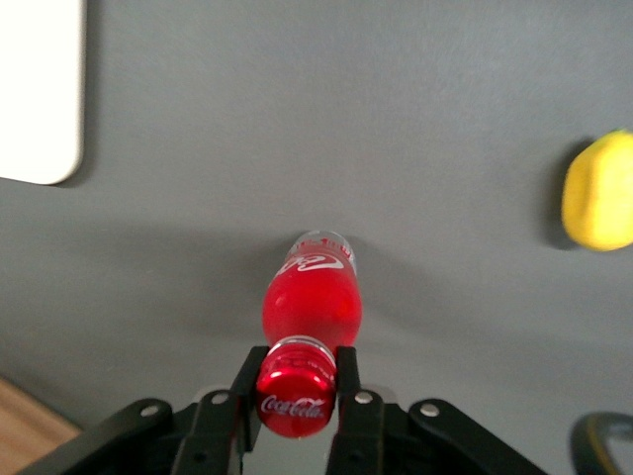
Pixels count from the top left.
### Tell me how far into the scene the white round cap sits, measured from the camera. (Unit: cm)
I can't find the white round cap in this picture.

### Give a pixel on a red cap, and its distance along the optical axis in cm.
<297, 400>, 12 centimetres

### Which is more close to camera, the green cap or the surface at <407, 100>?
I can't find the green cap in this picture.

